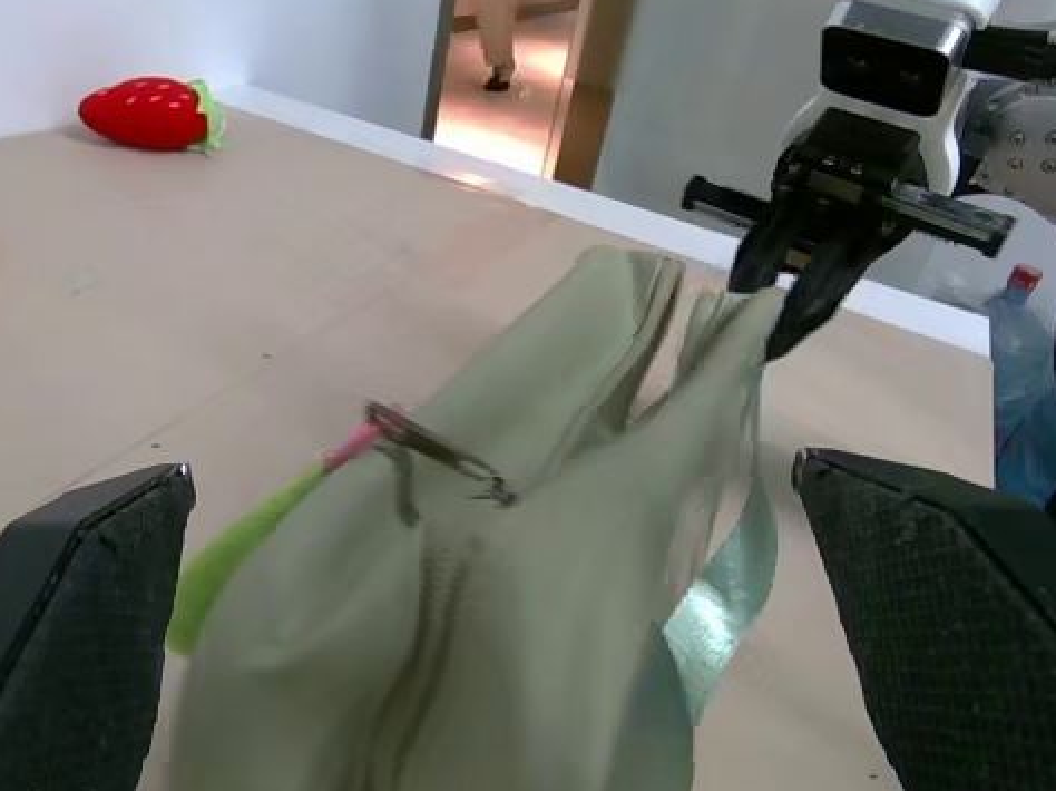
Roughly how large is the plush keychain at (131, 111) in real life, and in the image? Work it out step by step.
Actual size ~ 11.7 cm
Edge pixels: (79, 110), (221, 115)
Size in the image = sqrt((221 - 79)**2 + (115 - 110)**2) = 142 px
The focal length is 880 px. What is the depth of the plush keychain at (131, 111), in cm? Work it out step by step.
Depth = focal length * actual size / size in the image = 880 * 11.7 / 142 = 72.5 cm
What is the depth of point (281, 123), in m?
0.86
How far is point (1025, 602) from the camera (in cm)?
6.5
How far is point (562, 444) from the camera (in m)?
0.21
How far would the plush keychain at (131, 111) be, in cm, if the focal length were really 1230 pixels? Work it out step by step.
Depth = focal length * actual size / size in the image = 1230 * 11.7 / 142 = 101.3 cm
